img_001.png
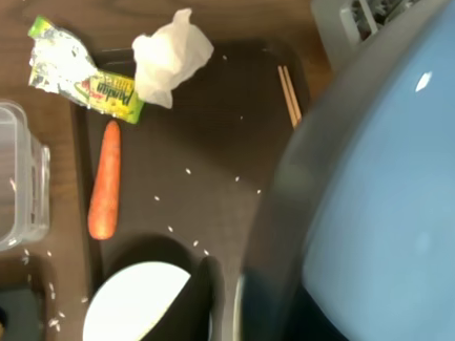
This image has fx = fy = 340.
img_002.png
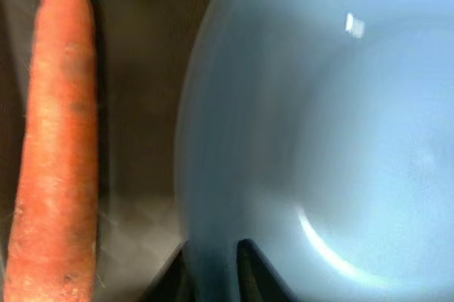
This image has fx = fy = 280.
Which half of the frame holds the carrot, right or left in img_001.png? left
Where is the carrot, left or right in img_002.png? left
